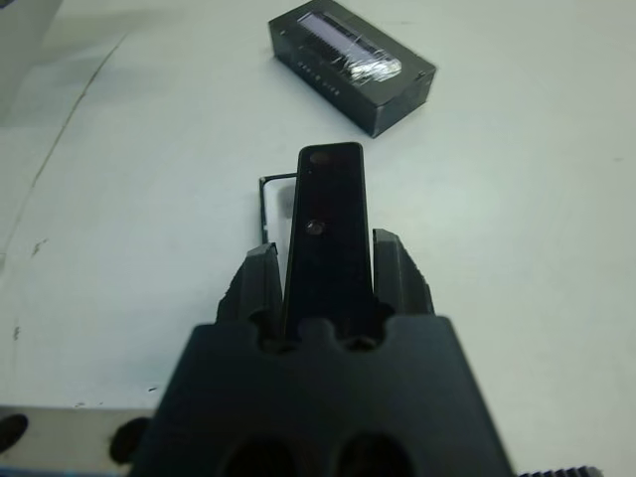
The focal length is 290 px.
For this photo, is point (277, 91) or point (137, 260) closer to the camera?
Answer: point (137, 260)
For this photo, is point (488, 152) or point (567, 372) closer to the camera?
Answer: point (567, 372)
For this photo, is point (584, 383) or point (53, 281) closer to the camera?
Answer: point (584, 383)
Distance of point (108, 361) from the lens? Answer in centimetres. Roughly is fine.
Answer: 14 cm
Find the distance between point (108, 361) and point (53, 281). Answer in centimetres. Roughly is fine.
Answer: 6 cm
